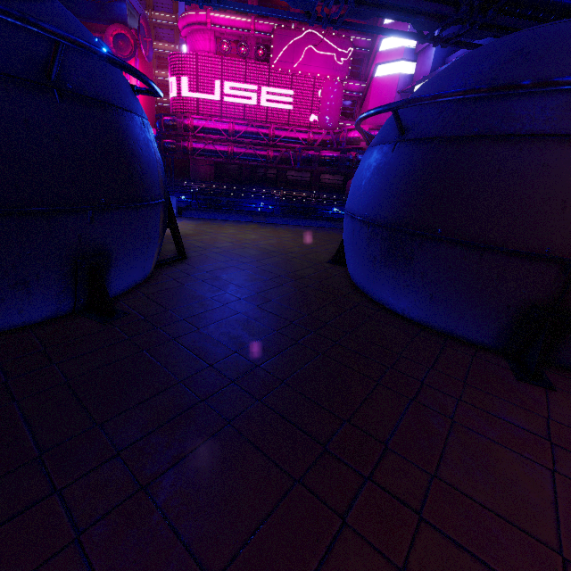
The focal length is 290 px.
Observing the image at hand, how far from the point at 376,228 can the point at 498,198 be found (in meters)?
2.00

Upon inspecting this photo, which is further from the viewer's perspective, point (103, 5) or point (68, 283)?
point (103, 5)

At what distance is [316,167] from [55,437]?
32389 millimetres

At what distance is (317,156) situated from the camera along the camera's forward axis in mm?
30688

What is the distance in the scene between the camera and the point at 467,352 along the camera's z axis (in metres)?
4.65

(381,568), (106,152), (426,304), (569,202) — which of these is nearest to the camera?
(381,568)

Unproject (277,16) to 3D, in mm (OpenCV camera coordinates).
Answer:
(-307, -10887, 11555)

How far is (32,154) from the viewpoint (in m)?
3.53

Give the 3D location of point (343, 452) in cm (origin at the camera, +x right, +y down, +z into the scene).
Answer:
(55, 160, 273)

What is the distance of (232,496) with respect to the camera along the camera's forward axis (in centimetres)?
227

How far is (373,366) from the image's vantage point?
4.07 m

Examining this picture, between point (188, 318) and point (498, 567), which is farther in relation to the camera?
point (188, 318)

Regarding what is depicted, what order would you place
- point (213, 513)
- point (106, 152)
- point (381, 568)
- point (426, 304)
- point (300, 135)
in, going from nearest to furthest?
point (381, 568) < point (213, 513) < point (106, 152) < point (426, 304) < point (300, 135)

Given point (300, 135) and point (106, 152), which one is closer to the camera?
point (106, 152)

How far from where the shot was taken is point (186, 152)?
1414 inches

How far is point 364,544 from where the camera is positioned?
205cm

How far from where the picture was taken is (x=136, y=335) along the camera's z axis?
14.0 ft

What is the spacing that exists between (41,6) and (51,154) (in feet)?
7.42

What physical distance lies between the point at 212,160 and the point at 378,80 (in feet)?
74.4

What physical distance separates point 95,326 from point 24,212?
5.82ft

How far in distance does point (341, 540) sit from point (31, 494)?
92.0 inches

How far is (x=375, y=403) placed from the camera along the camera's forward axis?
11.1 ft

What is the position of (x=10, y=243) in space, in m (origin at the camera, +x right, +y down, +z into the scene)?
(-3.43, -0.53, 3.56)
